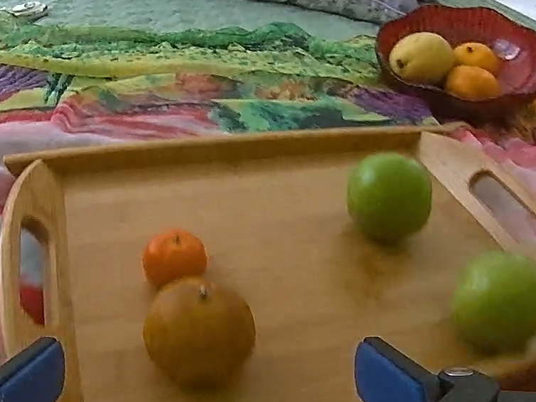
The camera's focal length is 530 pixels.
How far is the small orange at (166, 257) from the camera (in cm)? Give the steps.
True span ≈ 3.5 cm
Edge pixels: (143, 265), (204, 246)
Apparent span = √((204 − 143)² + (265 − 246)²) = 64 px
Depth = focal length × true span ÷ apparent span = 530 × 3.5 ÷ 64 = 29.0 cm
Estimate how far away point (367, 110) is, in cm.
49.9
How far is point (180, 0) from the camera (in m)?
0.835
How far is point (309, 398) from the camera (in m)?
0.244
